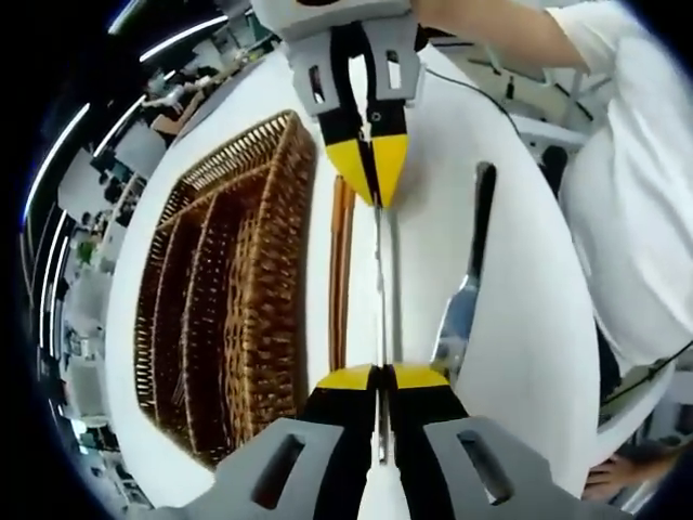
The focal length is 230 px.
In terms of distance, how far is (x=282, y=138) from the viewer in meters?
0.173

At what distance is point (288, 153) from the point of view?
0.179 m

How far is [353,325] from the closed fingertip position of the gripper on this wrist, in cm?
3.0

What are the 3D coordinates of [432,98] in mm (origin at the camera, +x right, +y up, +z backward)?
(79, 213, -224)

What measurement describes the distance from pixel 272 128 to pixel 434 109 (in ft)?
0.619

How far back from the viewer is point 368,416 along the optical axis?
65 mm

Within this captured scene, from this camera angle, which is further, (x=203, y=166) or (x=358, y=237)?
(x=203, y=166)

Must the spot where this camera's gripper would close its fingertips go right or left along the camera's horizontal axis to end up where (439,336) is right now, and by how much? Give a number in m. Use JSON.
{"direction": "right", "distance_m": 0.046}

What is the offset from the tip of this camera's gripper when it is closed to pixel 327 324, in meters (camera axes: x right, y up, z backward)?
(-0.027, 0.010, -0.032)

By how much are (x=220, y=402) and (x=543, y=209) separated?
321 millimetres

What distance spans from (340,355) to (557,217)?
199 mm

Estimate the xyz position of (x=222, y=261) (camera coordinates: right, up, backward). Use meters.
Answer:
(-0.142, 0.005, -0.188)

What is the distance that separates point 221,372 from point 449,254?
21.4cm

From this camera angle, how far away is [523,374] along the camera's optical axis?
11.1cm

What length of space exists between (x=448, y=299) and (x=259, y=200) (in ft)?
0.639

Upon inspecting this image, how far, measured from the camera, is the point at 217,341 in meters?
0.166

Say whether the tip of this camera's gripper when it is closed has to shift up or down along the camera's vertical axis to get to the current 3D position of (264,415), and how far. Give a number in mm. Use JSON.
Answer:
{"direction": "down", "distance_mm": 43}

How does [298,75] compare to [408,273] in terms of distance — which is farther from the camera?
[408,273]

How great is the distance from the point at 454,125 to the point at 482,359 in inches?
8.70

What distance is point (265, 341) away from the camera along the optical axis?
130 mm

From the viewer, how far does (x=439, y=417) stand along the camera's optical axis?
60 mm

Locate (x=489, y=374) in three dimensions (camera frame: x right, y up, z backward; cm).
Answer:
(7.5, -6.7, -11.8)

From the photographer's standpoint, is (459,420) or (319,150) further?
(319,150)

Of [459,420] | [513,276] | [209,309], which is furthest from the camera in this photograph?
[209,309]

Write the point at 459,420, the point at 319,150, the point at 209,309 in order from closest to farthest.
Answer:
1. the point at 459,420
2. the point at 209,309
3. the point at 319,150

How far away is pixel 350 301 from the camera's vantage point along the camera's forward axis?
15.8 cm

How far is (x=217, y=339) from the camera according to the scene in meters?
0.166
